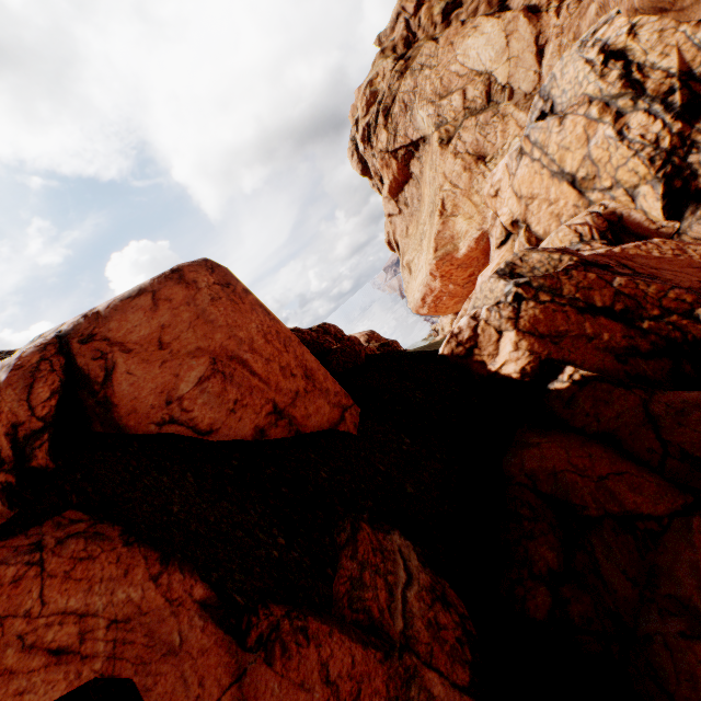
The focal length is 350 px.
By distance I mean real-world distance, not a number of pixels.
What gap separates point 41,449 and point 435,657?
6546 millimetres

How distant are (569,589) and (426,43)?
37198 mm

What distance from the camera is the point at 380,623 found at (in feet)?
15.6

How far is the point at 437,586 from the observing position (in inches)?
213

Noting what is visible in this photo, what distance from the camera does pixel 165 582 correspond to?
4672 millimetres

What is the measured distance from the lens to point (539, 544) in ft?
19.4

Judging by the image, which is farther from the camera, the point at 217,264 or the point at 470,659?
the point at 217,264

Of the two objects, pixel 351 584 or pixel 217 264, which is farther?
pixel 217 264

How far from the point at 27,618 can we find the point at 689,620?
7736 mm

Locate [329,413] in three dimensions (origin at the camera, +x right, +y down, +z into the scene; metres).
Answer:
(-0.44, 1.30, 7.23)

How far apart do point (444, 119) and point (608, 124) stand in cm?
1671

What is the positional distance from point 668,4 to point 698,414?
16.3 m

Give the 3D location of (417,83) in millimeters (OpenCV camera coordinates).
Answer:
(5630, -22293, 29297)

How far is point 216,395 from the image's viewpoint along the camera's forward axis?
641 centimetres

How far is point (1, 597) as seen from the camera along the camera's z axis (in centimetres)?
418

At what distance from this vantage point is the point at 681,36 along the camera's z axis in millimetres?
12773

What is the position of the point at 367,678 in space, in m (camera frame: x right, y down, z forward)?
(0.21, 4.02, 4.30)

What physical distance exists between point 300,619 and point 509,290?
29.5 feet

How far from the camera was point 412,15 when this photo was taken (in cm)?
3178

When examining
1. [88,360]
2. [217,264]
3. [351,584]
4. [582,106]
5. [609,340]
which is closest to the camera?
[351,584]

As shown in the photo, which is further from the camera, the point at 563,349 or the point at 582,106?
the point at 582,106

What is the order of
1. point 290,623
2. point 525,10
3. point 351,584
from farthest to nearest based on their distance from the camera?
1. point 525,10
2. point 351,584
3. point 290,623

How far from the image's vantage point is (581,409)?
7539 mm
